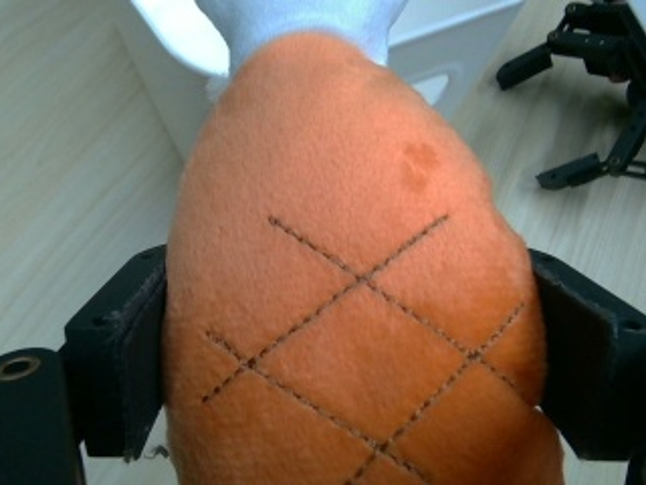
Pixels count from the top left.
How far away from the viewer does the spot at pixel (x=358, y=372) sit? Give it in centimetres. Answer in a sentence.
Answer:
From where the picture was taken, the spot at pixel (x=358, y=372) is about 6.7 cm away.
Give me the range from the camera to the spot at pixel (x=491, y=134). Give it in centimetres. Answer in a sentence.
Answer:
As far as I can tell, the spot at pixel (x=491, y=134) is 35.5 cm from the camera.
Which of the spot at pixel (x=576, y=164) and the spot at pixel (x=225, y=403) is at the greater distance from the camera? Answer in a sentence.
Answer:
Between the spot at pixel (x=576, y=164) and the spot at pixel (x=225, y=403), the one lying at greater depth is the spot at pixel (x=576, y=164).
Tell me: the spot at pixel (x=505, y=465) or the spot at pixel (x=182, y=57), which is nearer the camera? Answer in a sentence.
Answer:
Of the two, the spot at pixel (x=505, y=465) and the spot at pixel (x=182, y=57), the one nearest the camera is the spot at pixel (x=505, y=465).
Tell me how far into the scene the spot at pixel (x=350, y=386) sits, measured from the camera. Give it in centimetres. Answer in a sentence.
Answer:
Relative to the camera, the spot at pixel (x=350, y=386) sits at a depth of 6.7 cm.
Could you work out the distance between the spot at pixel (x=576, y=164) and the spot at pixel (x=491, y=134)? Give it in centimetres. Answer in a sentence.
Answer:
The vector from the spot at pixel (x=576, y=164) to the spot at pixel (x=491, y=134) has a length of 6.9 cm.
